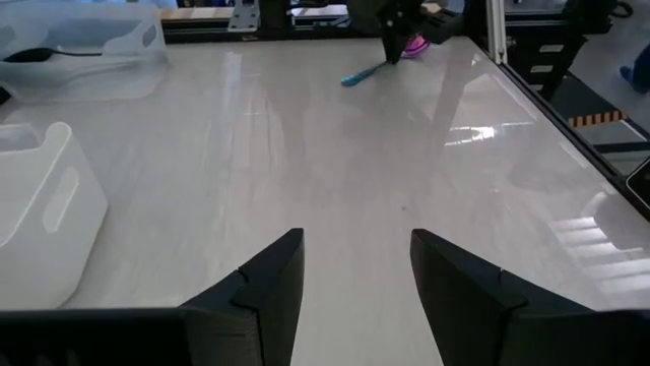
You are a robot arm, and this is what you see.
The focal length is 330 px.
### Before approaching the teal handle at [363, 75], how far must I move horizontally and vertically to be lined up?
(A) 42 mm to the right, then 43 mm up
(B) 42 mm to the right, then 43 mm down
(C) 42 mm to the left, then 43 mm down
(D) 42 mm to the left, then 43 mm up
(A)

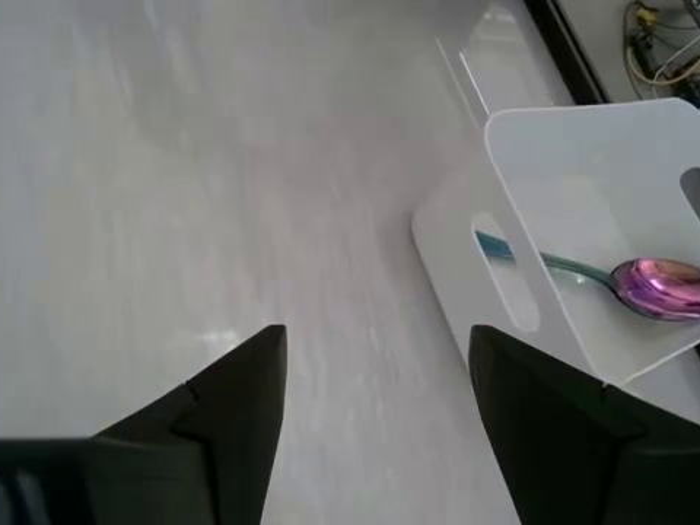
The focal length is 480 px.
### Before approaching the white bin at [621, 174], how far must I move horizontally and vertically to be lined up?
(A) 182 mm to the right, then 2 mm up
(B) 182 mm to the left, then 2 mm up
(A)

